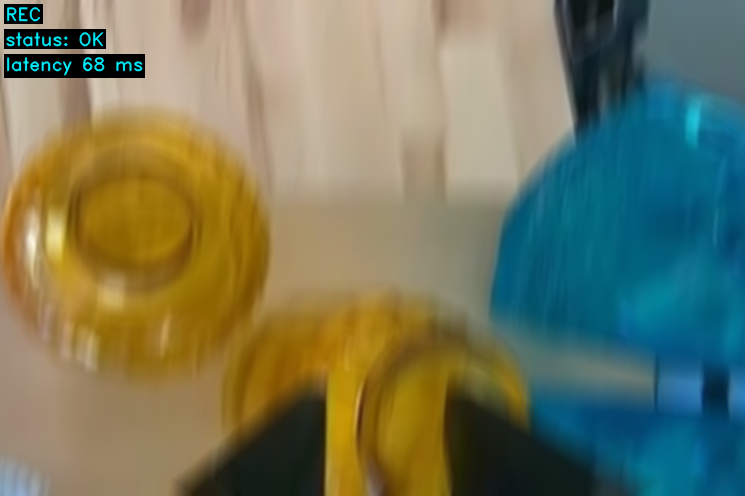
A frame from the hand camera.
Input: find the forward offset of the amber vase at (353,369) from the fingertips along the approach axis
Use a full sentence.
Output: For the fingertips to be even with the amber vase at (353,369), the arm must advance 0.9 centimetres.
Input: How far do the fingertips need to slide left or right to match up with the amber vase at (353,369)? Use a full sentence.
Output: The sideways correction needed to align the end effector with the amber vase at (353,369) is 0.7 centimetres left.
